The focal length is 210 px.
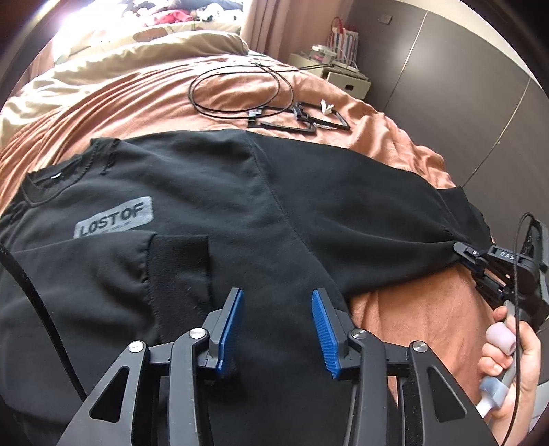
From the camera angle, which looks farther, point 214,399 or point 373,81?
point 373,81

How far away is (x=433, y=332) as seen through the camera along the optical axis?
0.15 m

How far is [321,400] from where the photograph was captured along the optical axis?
10.5 cm

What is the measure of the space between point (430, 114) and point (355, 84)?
0.49 meters

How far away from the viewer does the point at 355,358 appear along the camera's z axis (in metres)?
0.07

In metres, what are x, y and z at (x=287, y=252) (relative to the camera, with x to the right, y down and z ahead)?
(0.008, 0.013, 0.165)

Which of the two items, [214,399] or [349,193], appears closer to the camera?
[214,399]

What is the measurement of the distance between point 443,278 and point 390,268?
9.7 centimetres

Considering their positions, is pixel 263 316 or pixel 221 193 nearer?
pixel 263 316

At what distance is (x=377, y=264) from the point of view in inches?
6.93

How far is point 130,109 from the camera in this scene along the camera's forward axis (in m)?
0.26

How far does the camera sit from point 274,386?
4.22 inches

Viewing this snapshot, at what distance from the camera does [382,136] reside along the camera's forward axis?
33.7 cm

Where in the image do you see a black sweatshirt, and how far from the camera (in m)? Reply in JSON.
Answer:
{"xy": [213, 192], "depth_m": 0.192}

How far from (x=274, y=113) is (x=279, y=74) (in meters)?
0.16

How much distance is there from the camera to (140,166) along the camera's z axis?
200 millimetres

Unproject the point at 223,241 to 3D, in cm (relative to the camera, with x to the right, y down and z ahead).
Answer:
(-4.2, 0.4, 16.4)

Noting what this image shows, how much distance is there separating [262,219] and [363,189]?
0.437 feet

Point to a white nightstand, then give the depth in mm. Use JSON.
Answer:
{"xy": [340, 74], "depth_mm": 899}
